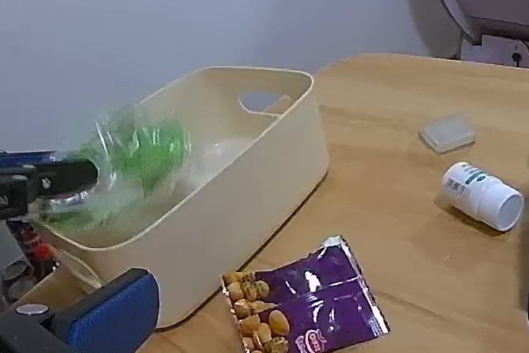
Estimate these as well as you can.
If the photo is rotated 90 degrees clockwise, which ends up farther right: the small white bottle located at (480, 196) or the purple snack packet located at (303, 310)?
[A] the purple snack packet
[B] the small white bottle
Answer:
B
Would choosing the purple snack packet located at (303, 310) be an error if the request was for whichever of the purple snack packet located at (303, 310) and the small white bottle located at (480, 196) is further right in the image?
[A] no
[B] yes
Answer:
B
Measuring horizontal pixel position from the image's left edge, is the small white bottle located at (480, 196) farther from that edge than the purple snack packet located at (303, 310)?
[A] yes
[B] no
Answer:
A
